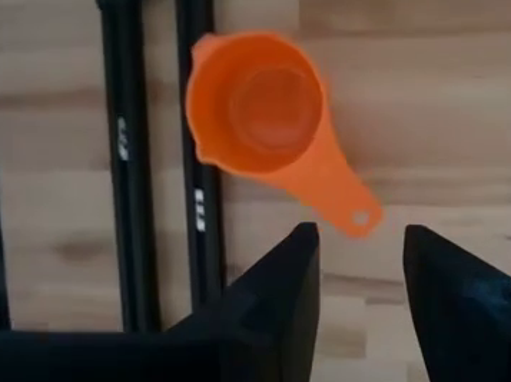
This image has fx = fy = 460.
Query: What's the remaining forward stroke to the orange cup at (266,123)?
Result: Looks like 21.8 cm.
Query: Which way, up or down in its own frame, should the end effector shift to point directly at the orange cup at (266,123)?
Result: You'd move down.
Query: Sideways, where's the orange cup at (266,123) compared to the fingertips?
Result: 5.2 cm left, roughly.
